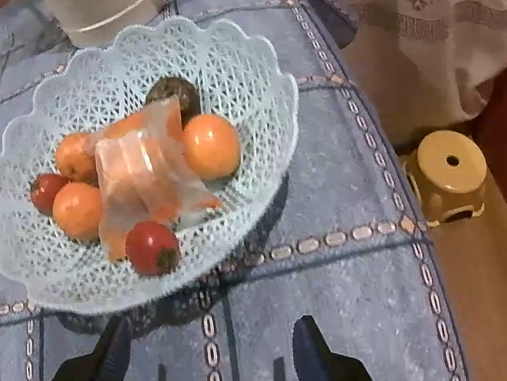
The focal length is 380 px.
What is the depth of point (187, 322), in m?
0.21
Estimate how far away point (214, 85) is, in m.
0.26
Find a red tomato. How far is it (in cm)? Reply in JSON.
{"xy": [153, 247], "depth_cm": 20.0}
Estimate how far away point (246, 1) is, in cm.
32.7
